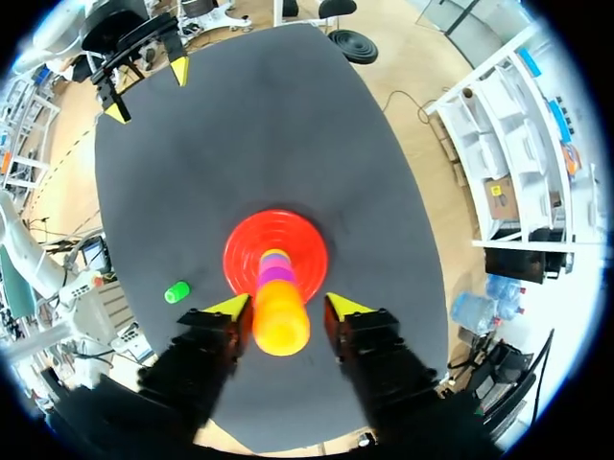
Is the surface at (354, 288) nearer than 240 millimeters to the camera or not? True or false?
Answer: False
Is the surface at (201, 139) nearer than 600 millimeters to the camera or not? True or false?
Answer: True
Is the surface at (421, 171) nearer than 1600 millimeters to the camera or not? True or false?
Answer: True
